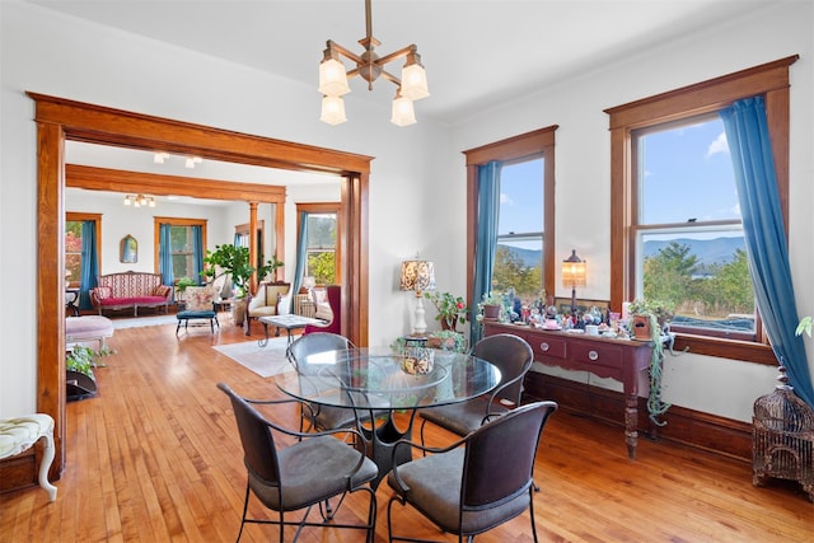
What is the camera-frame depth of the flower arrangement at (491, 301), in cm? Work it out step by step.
Edge pixels: (477, 306), (506, 306)
Actual size across the view ≈ 27.4 cm
Size in pixels = 506 - 477 = 29 px
Focal length ≈ 410 px
Distance = focal length × actual size / size in pixels = 410 × 27.4 / 29 = 387.4 cm
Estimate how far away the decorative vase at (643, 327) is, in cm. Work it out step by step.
Edge pixels: (642, 314), (642, 340)
Actual size across the view ≈ 18.2 cm
Size in pixels = 340 - 314 = 26 px
Distance = focal length × actual size / size in pixels = 410 × 18.2 / 26 = 287.0 cm
